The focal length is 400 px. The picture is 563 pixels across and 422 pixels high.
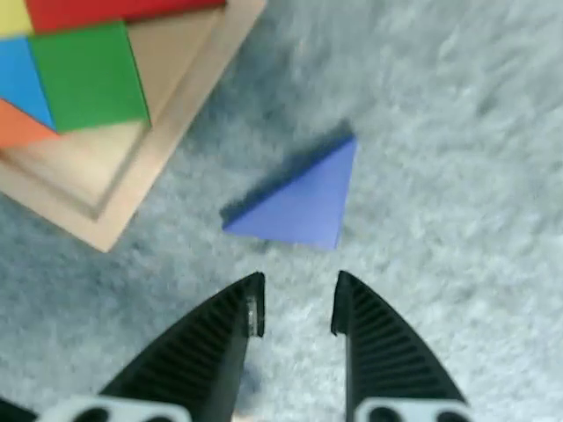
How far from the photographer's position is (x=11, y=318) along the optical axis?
183mm

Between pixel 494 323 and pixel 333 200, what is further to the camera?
pixel 494 323

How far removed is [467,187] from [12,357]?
0.222 m

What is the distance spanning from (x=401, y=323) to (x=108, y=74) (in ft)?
0.423

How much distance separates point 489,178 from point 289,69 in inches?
3.64

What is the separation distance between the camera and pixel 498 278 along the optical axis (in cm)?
17.6

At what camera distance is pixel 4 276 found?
0.176 metres

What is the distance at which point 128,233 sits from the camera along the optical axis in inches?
6.72

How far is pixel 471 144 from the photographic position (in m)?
0.160

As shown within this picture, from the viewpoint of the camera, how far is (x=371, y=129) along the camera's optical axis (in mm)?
158

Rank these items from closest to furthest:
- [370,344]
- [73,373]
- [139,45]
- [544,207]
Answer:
[370,344] → [139,45] → [544,207] → [73,373]

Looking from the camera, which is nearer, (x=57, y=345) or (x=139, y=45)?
(x=139, y=45)

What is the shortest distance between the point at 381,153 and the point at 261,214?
0.179 ft

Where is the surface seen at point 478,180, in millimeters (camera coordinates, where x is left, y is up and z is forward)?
(-77, 13, 164)

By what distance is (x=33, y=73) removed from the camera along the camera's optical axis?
0.469ft

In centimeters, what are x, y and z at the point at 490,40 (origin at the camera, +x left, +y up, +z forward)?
(-7.5, 6.5, 15.0)

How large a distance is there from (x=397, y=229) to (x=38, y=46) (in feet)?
0.503

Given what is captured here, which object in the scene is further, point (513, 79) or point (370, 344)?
point (513, 79)

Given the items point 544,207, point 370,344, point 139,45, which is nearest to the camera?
point 370,344

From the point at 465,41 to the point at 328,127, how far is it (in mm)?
60

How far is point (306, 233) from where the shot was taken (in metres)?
0.166

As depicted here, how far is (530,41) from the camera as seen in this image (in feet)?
0.492

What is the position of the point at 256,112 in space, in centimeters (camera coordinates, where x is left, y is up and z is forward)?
(1.4, 3.9, 15.7)
